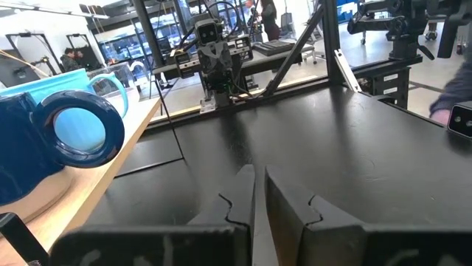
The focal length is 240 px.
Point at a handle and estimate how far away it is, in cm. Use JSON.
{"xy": [64, 100], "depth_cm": 17.5}
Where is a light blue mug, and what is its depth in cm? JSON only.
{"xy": [79, 128], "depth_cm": 22.7}
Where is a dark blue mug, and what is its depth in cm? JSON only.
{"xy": [35, 154], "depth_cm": 17.5}
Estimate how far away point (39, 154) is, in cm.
17.8
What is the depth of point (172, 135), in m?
0.69
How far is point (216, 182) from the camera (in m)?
0.43
